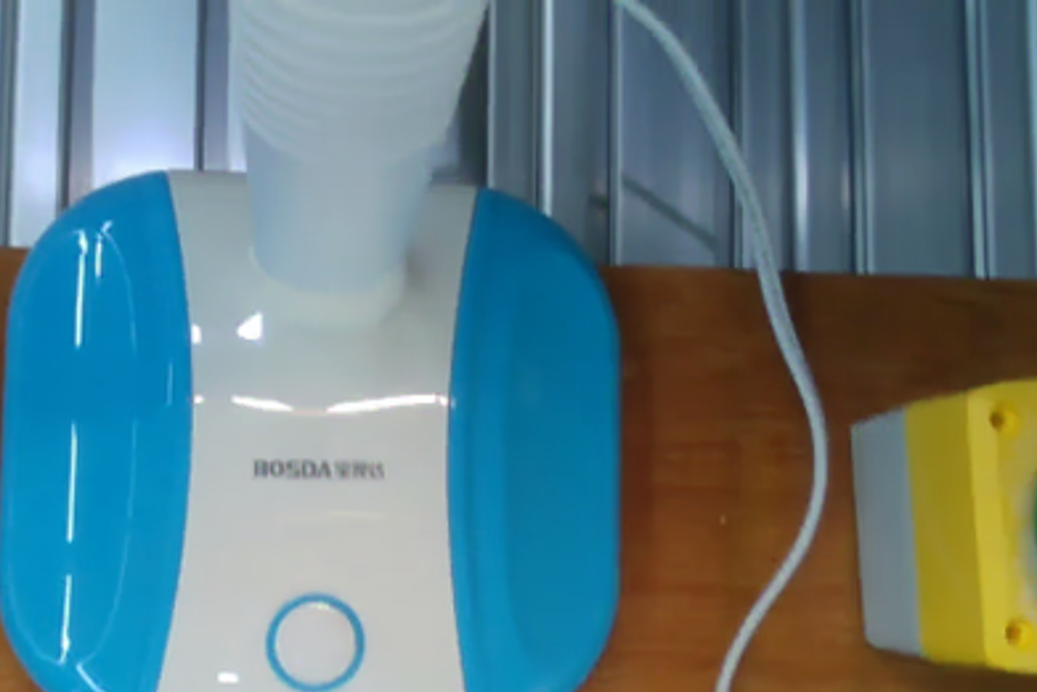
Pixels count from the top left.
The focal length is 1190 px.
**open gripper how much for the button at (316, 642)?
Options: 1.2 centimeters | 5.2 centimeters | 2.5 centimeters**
2.5 centimeters

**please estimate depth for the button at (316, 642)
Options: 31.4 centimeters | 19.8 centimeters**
31.4 centimeters

